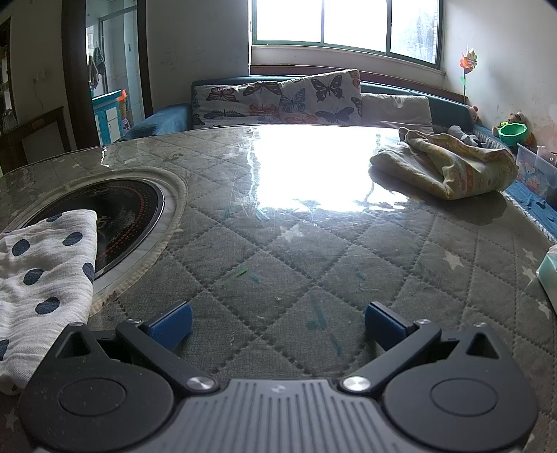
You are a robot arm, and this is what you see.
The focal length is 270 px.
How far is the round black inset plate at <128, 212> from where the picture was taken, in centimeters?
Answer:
26.7 cm
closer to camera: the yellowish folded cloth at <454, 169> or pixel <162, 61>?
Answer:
the yellowish folded cloth at <454, 169>
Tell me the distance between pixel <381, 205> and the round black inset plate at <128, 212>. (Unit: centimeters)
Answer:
27.8 cm
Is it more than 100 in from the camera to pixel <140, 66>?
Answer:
no
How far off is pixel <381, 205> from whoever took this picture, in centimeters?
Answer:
26.9 cm
